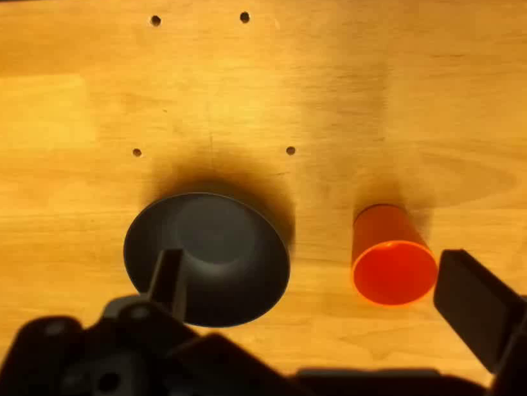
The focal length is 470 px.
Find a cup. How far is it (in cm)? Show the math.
Position in the image: (393, 260)
Edges: (394, 206), (394, 306)
Apparent size = 306 − 206 = 100 px
Real size ≈ 9.9 cm
Depth = focal length × real size ÷ apparent size = 470 × 9.9 ÷ 100 = 46.5 cm
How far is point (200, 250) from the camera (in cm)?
54.9
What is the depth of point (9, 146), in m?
0.52
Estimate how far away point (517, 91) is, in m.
0.41
